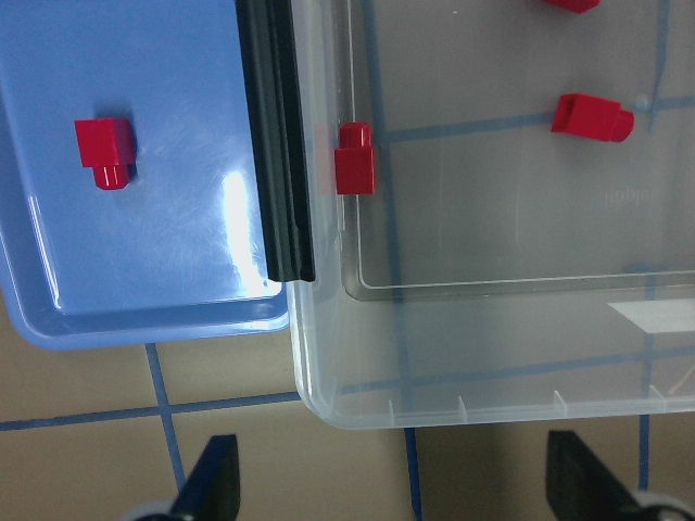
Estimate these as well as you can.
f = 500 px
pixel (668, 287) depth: 469 millimetres.
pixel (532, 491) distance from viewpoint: 525 millimetres.
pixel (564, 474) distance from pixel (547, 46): 383 millimetres.
